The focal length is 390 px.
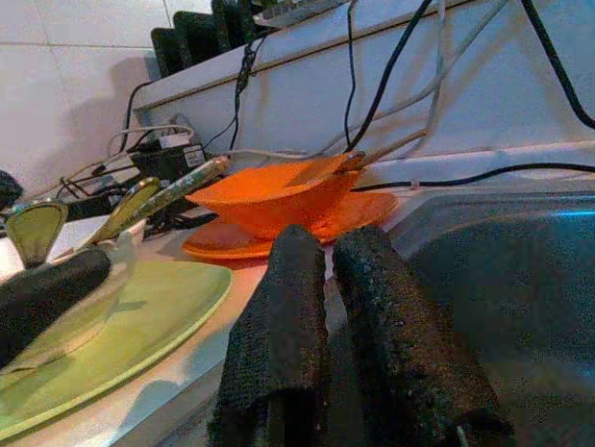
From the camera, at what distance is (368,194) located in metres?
0.407

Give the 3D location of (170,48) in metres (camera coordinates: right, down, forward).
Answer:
(-0.246, -0.338, 0.748)

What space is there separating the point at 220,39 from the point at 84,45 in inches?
10.87

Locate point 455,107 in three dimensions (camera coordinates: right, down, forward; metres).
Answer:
(0.176, -0.130, 0.433)

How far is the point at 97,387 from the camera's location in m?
0.190

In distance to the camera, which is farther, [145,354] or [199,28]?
[199,28]

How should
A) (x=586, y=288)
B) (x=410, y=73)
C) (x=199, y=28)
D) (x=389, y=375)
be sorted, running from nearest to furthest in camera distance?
1. (x=389, y=375)
2. (x=586, y=288)
3. (x=410, y=73)
4. (x=199, y=28)

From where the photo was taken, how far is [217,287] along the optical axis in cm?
26.3

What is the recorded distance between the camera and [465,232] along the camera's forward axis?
1.115ft

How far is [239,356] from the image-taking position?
0.062 metres

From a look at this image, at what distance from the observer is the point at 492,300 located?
34.2 cm

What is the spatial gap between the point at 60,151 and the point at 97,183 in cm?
8.2

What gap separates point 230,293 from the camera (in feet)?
0.958

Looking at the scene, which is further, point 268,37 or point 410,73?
point 268,37

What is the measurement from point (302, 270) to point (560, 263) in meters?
0.335

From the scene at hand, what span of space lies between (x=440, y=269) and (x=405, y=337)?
28.4cm

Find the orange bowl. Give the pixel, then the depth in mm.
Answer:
(272, 196), 329 mm

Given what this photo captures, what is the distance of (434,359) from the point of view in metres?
0.059
